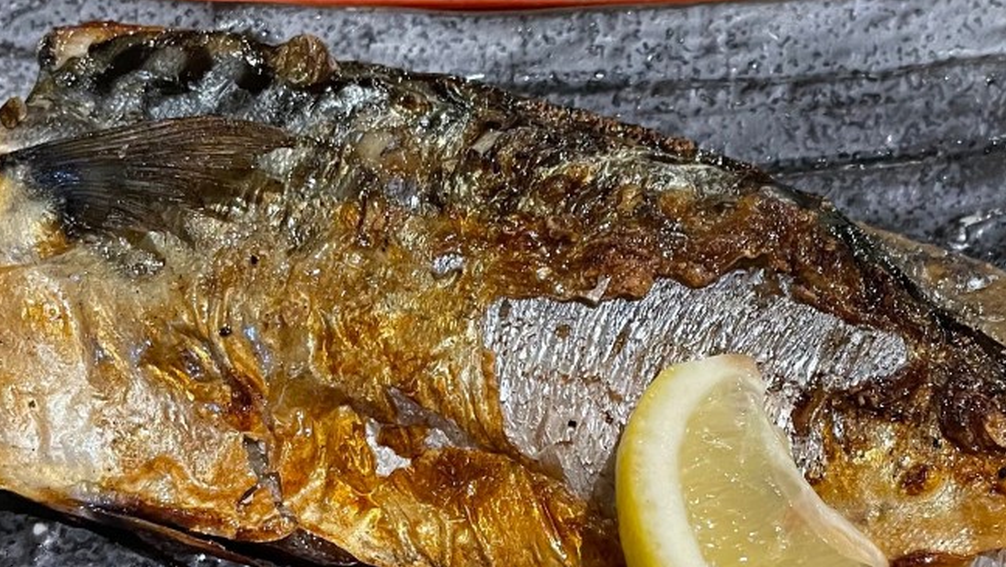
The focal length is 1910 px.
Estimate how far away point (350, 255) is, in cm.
24.5
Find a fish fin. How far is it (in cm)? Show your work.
Location: (149, 173)
Opposite edges: (5, 173), (295, 140)
Apparent size = √((295 − 5)² + (173 − 140)²) = 292 px
Actual size ≈ 3.8 cm
Depth = focal length × actual size ÷ apparent size = 1910 × 3.8 ÷ 292 = 24.9 cm
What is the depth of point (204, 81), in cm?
25.5
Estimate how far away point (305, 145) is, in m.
0.25
